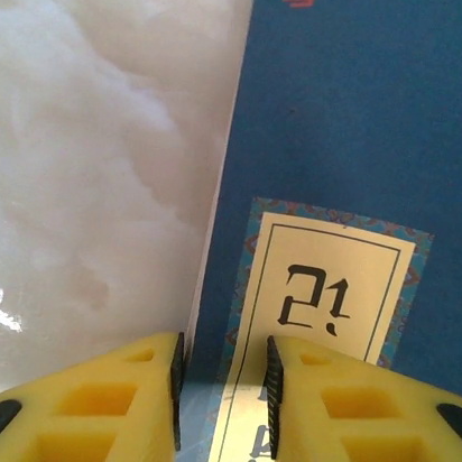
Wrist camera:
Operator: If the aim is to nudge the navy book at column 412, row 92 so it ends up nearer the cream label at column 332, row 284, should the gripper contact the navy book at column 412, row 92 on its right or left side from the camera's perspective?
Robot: right
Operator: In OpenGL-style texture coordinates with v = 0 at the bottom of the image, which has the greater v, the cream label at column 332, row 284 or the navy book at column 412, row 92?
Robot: the navy book
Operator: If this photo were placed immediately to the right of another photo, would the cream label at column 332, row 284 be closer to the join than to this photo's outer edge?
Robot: no
